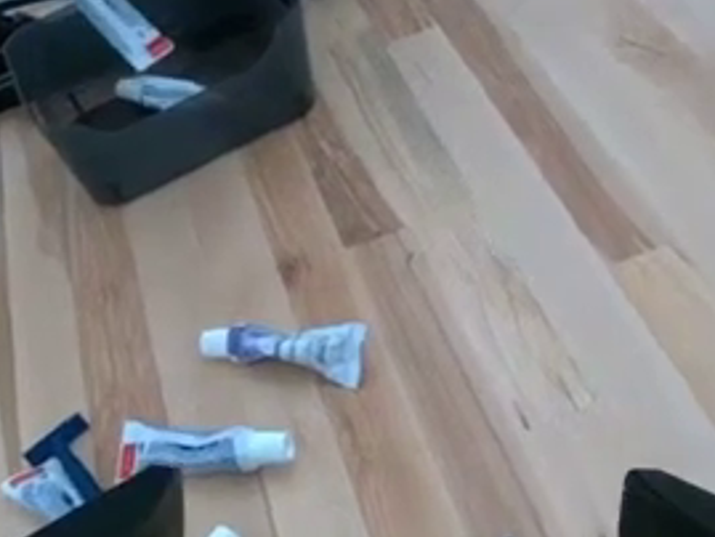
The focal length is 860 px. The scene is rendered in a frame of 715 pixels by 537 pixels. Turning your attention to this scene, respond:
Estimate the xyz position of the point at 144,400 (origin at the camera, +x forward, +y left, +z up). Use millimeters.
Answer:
(500, 125, -78)

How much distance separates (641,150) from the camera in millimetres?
551

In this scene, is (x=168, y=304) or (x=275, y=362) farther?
(x=168, y=304)

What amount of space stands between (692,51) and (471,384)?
0.969 ft

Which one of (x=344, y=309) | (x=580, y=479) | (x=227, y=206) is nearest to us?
(x=580, y=479)

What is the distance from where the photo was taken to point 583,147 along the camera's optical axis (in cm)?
56.4

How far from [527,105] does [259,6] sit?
0.772 feet

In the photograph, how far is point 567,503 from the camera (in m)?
0.408

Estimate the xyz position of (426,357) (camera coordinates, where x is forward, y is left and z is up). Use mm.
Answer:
(480, -38, -50)

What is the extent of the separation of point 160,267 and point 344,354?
0.535ft

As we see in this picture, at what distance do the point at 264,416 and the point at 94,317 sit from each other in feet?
0.492

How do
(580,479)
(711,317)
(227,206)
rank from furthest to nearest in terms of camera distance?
1. (227,206)
2. (711,317)
3. (580,479)

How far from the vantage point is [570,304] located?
19.09 inches

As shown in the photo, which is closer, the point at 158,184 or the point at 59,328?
the point at 59,328

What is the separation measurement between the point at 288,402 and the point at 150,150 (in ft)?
0.735

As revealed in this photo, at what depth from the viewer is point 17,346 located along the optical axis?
549 millimetres

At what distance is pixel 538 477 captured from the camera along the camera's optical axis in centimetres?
42.0

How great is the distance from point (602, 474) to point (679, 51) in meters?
0.322

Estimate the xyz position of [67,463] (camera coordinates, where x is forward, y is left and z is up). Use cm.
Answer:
(47.1, 16.3, -10.9)

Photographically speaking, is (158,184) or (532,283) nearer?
(532,283)

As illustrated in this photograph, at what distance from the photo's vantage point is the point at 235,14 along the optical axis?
0.711 m

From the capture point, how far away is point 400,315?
0.505 meters

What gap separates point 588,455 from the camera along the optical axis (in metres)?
0.422
